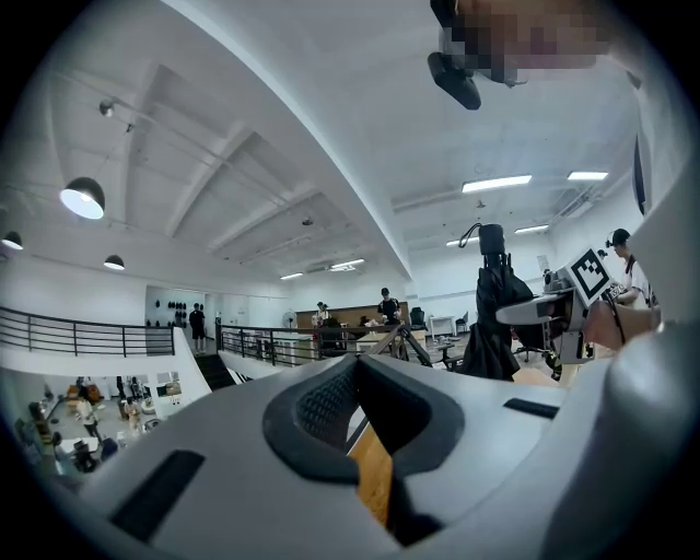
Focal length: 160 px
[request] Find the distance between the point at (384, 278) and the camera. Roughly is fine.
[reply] About 6.9 m.
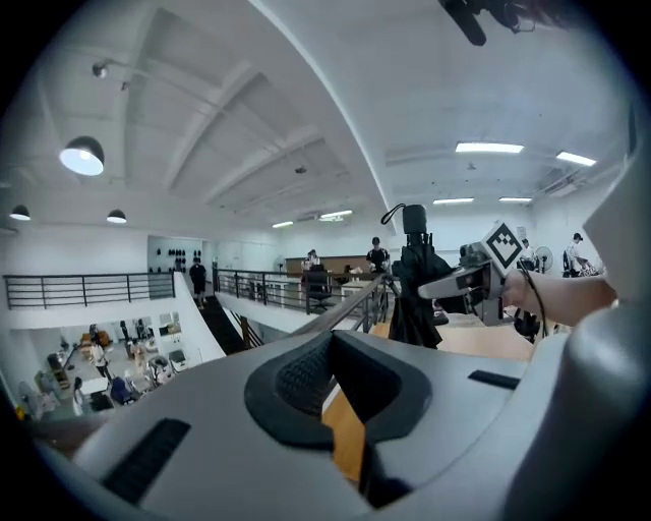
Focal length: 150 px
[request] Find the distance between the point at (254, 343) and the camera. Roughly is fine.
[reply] About 4.6 m.
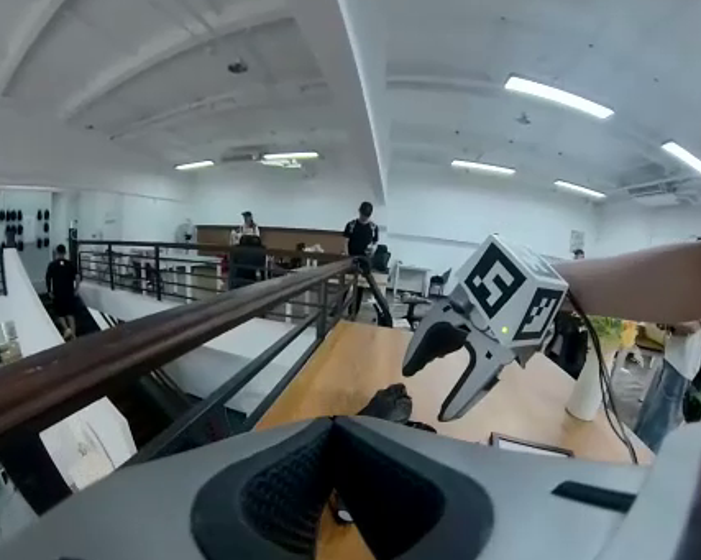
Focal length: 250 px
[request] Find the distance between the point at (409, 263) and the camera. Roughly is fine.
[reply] About 6.8 m.
